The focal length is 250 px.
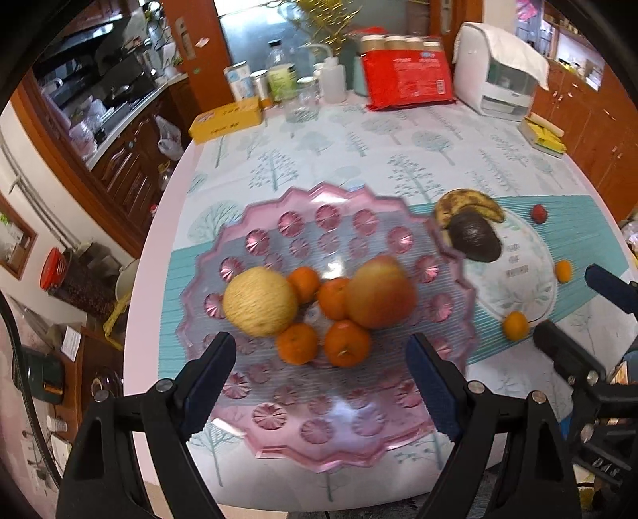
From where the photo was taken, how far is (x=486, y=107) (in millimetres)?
465

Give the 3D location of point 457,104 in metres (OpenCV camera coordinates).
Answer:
(0.417, -0.495, 0.519)

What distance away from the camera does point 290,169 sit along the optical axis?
399 mm

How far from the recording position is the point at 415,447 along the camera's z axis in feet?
0.607

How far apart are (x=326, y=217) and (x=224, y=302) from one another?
0.149m

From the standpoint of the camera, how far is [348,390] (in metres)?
0.210

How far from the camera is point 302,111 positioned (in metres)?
0.478

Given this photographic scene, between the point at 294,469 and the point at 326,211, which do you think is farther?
the point at 326,211

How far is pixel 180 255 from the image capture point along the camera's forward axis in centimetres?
33.5

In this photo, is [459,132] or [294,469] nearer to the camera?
[294,469]

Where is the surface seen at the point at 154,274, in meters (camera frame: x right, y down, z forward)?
(-0.257, 0.006, 0.326)

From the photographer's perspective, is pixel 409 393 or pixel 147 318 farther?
pixel 147 318

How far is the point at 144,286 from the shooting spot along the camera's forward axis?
1.039 feet

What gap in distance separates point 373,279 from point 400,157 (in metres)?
0.305

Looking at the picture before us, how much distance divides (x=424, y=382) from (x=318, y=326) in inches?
6.88

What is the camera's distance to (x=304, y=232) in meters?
0.283

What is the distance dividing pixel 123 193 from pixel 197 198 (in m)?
1.076
